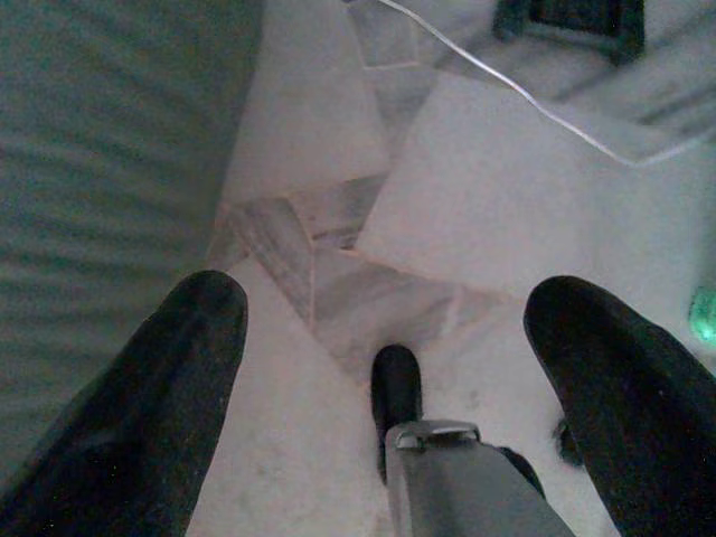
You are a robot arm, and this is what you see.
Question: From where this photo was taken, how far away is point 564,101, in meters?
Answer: approximately 0.663 meters

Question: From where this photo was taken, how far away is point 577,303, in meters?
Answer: approximately 0.089 meters

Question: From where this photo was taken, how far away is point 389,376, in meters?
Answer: approximately 0.628 meters

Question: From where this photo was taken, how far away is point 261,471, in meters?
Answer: approximately 0.651 meters

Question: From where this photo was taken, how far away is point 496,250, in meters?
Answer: approximately 0.659 meters

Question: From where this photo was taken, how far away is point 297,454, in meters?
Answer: approximately 0.652 meters

